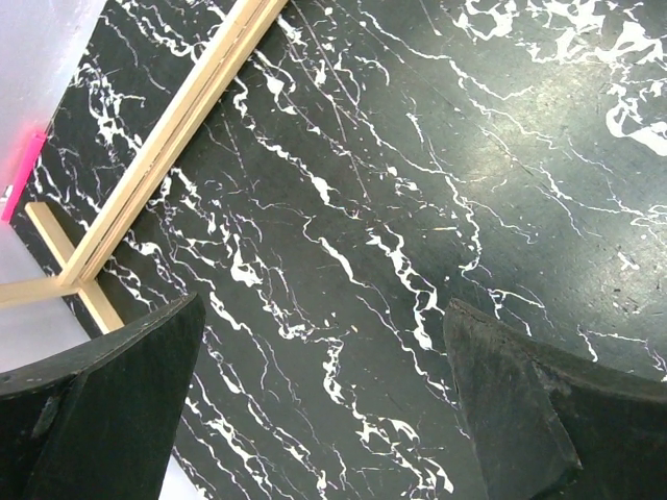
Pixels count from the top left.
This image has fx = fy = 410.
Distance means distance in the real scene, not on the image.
A straight line from the point at 371,146 to the point at 438,430 would be 10.1 in long.
From the viewpoint of this photo, the point at 371,146 is 14.0 in away.
Between the point at 154,348 and the point at 228,55, the nearer to the camera turns out to be the point at 154,348.
